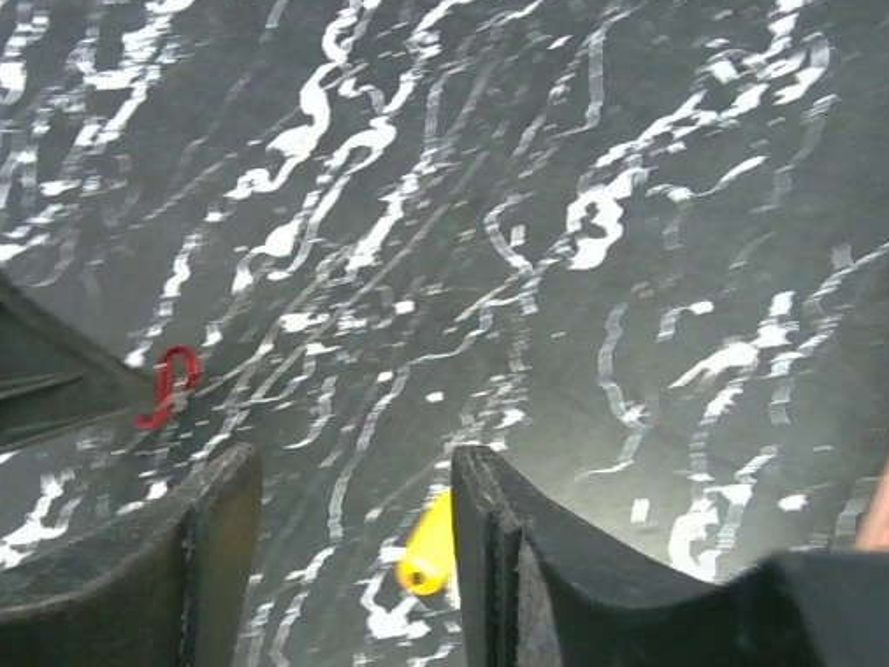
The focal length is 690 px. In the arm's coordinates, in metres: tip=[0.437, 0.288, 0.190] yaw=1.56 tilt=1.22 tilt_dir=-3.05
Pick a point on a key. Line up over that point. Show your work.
Key: pixel (427, 550)
Spot straight below the gripper: (462, 536)
Offset right in the image ~ -0.015 m
Offset up in the image ~ -0.006 m
Image right, in the arm's axes = (cos(yaw), sin(yaw)) = (cos(1.56), sin(1.56)) = (0.011, 1.000)
Image up, in the arm's axes = (-sin(yaw), cos(yaw)) = (-1.000, 0.011)
Move = offset right * image right + offset up * image up = -0.015 * (0.011, 1.000) + (-0.006) * (-1.000, 0.011) = (0.006, -0.015) m
Target = tip + move = (0.437, 0.288) + (0.006, -0.015) = (0.443, 0.273) m
Distance to move = sqrt(0.006**2 + (-0.015)**2) = 0.016 m
Lined up to begin with (within 0.02 m)? 0.016 < 0.02, so yes
